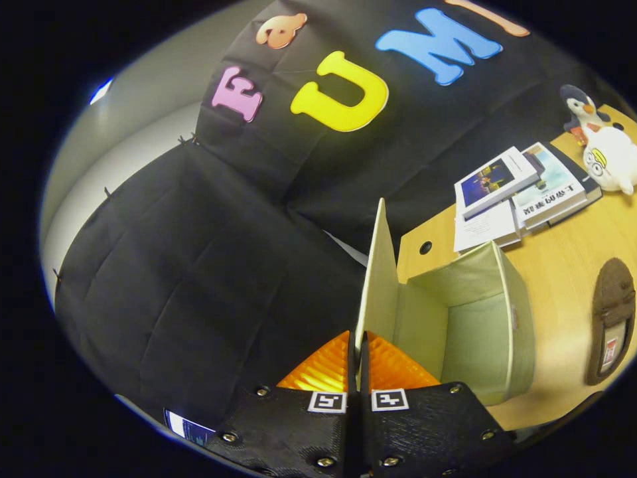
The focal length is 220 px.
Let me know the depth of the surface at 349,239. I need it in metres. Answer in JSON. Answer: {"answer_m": 1.141}
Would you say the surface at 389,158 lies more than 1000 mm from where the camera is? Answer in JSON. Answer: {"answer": false}
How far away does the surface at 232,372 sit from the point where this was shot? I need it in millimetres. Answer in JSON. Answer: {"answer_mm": 587}
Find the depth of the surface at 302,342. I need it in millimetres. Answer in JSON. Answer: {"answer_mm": 790}
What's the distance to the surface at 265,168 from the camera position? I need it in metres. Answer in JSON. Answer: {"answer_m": 0.986}
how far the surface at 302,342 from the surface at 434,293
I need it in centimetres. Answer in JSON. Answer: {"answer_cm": 61.0}
